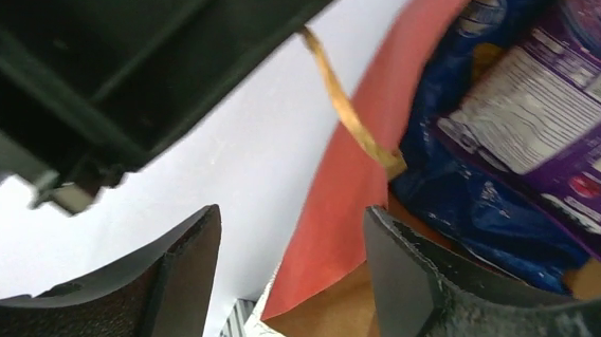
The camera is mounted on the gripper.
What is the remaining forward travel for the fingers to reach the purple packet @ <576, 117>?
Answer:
7.4 cm
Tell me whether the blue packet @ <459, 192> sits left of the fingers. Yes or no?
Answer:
no
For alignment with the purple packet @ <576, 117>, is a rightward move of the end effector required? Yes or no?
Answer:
yes
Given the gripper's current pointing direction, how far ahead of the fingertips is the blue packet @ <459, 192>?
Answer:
8.6 cm
